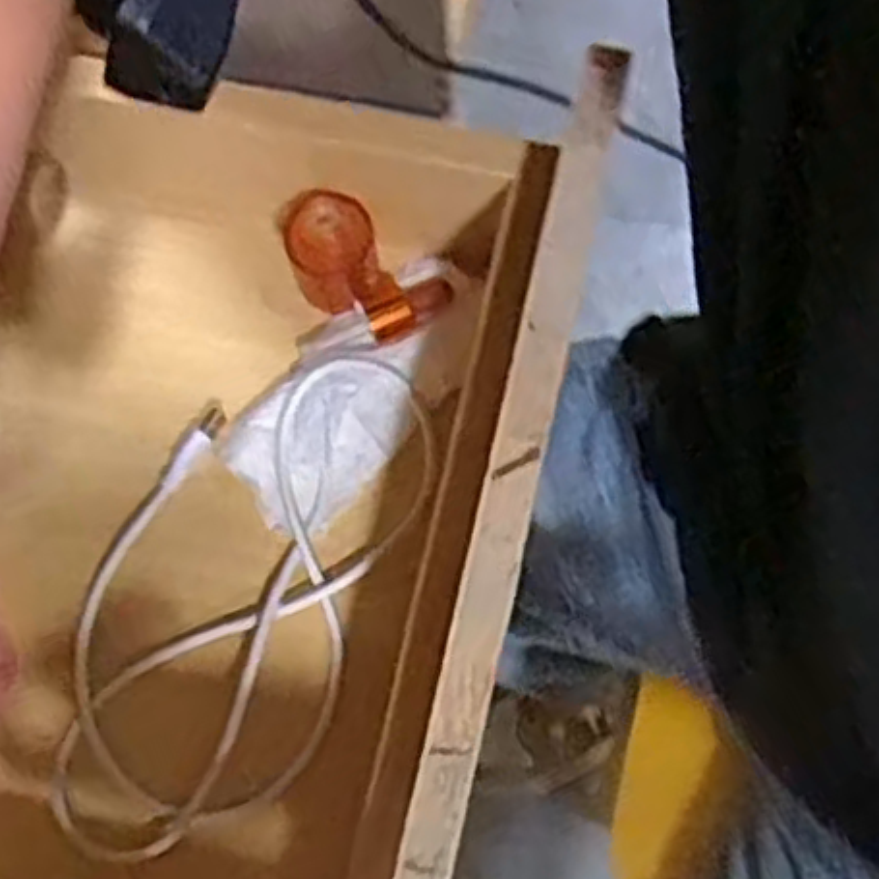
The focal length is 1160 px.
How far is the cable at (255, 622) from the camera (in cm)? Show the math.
Edge pixels: (348, 345), (122, 865)
Actual span ≈ 23.6 cm
Span in pixels = sqrt((348 - 122)^2 + (865 - 345)^2) = 567 px
Distance from the camera = focal length * actual span / span in pixels = 1160 * 23.6 / 567 = 48.3 cm
